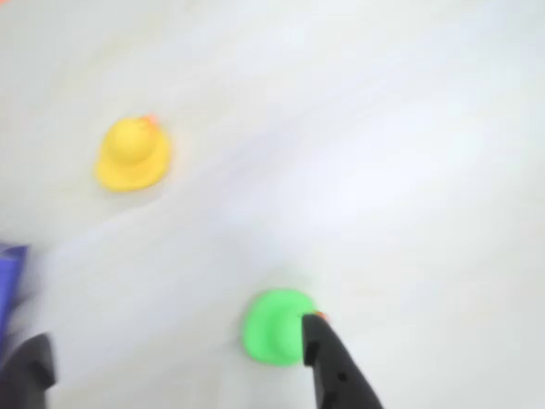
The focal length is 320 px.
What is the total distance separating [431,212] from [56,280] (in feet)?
0.996

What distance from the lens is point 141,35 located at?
0.326 meters

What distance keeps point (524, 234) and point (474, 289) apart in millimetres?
58

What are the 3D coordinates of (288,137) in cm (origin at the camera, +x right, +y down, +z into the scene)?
(1.4, -5.8, 29.2)

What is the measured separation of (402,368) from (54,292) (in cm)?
26.9

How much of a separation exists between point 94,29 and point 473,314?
1.392 ft

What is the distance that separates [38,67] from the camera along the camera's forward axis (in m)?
0.312

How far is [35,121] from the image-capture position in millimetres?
289

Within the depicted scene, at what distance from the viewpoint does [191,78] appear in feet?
1.012

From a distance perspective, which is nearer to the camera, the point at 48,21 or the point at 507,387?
the point at 507,387

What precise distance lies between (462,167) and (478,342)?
134mm

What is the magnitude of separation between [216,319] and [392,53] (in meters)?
0.279

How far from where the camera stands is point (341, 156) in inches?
11.35

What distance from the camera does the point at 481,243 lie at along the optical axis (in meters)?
0.262

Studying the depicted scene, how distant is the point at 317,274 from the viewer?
25.8 cm

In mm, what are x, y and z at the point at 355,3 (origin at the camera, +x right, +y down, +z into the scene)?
(77, -190, 333)

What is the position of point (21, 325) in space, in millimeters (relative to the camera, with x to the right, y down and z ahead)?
(-195, 94, 230)

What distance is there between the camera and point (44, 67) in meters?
0.312

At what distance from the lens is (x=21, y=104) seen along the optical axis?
11.64 inches
